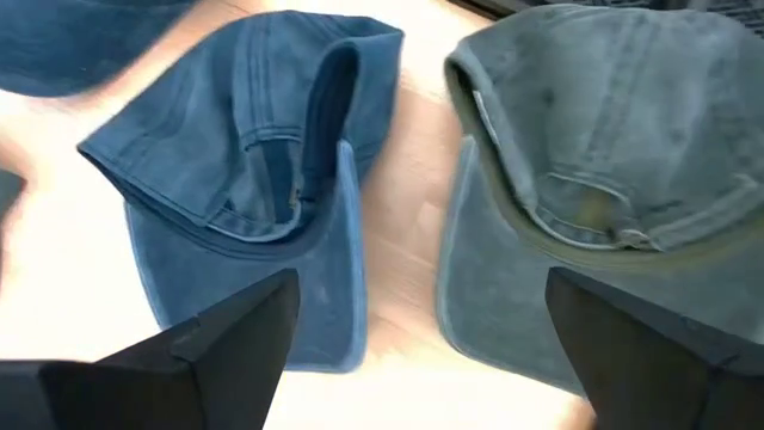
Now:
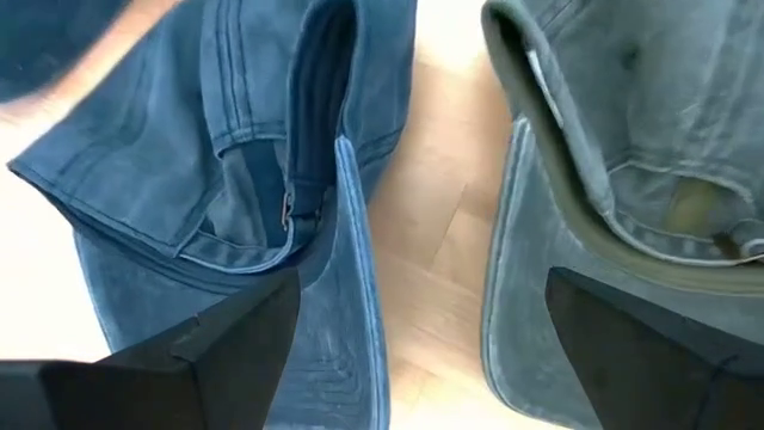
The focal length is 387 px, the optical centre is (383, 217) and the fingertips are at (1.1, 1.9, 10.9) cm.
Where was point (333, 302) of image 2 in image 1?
[328, 265]
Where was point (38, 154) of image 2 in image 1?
[102, 138]
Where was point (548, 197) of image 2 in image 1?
[487, 193]
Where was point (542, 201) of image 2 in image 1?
[483, 195]
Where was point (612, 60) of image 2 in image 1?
[539, 100]
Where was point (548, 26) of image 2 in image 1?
[495, 71]
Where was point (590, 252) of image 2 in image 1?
[518, 236]
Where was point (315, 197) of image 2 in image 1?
[318, 186]
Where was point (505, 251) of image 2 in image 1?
[454, 231]
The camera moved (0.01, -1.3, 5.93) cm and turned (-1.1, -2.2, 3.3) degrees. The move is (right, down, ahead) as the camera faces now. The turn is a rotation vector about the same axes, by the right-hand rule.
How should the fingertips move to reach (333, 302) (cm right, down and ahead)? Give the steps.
Same point in image 1: (328, 265)
Lens distortion: small
Corrected for the turn = (328, 265) rotated by (1.1, 2.2, -3.3) degrees = (346, 260)
Parallax in y = 260 - 302 = -42 px
Pixels from centre = 260 - 217 = 43 px
Depth = (focal length * move down - pixels from centre * move ahead) / parallax = (387 * (-1.3) - 43 * 5.93) / (-42) = (-503.1 - 254.99) / (-42) = -758.09 / (-42) = 18.0 cm
Right of the camera = (x - centre x) * depth / focal length = (333 - 383) * 18.0 / 387 = -2.3 cm
Down from the camera = (y - centre y) * depth / focal length = (302 - 217) * 18.0 / 387 = 4.0 cm
Offset = (right, down, depth) - fingertips = (-2.3, 4.0, 18.0) - (1.1, 1.9, 10.9) = (-3.4, 2.1, 7.1) cm
Between the fingers? no
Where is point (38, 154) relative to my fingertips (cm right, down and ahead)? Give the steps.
Same point in image 1: (102, 138)
Lens distortion: small
Corrected for the turn = (102, 138) rotated by (1.1, 2.2, -3.3) degrees = (119, 148)
Parallax in x = 119 - 38 = 81 px
Pixels from centre = 119 - 383 = -264 px
Depth = (focal length * move right - pixels from centre * move ahead) / parallax = (387 * 0.01 - (-264) * 5.93) / 81 = (3.87 - (-1565.52)) / 81 = 1569.39 / 81 = 19.4 cm
Right of the camera ~ -17.5 cm
Down from the camera ~ -3.2 cm
Offset = (right, down, depth) - fingertips = (-17.5, -3.2, 19.4) - (1.1, 1.9, 10.9) = (-18.6, -5.1, 8.5) cm
Between the fingers? no
